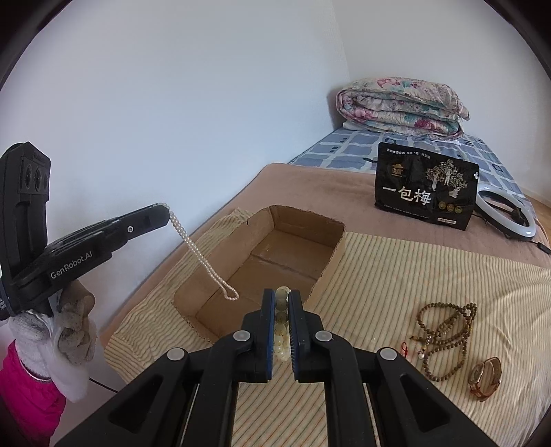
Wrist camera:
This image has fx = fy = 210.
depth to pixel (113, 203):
33.5 centimeters
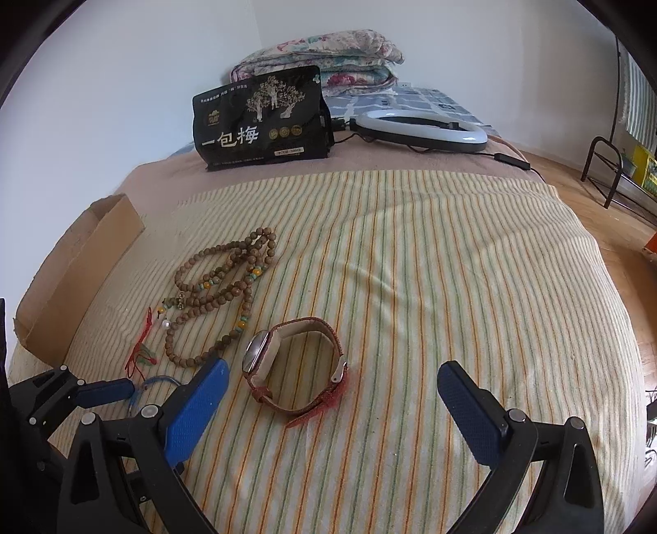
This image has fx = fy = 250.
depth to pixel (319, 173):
29.3 centimeters
